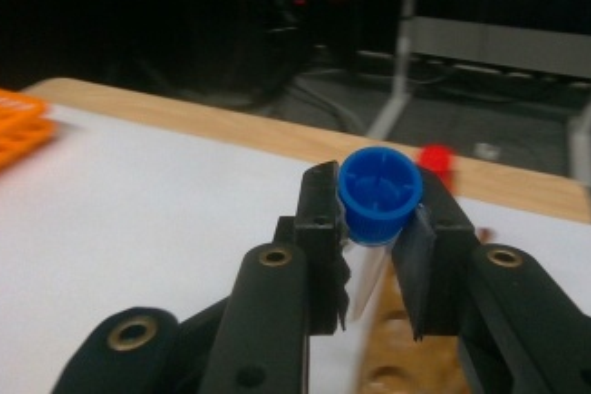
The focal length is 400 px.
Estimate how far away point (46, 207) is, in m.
0.378
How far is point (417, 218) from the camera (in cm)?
8.3
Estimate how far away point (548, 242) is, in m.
0.340
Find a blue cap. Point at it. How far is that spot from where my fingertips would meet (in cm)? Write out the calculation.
Where the fingertips would meet: pixel (358, 198), depth ≈ 11.2 cm
Blue cap: pixel (379, 178), depth ≈ 9.8 cm
Forward = object depth − fingertip depth = 9.8 − 11.2 = -1.4 cm
Right of the fingertips ≈ 0.4 cm
Down from the fingertips ≈ -0.6 cm
Distance = √(forward² + right² + down²) = √((-1.4)² + 0.4² + (-0.6)²) = 1.6 cm
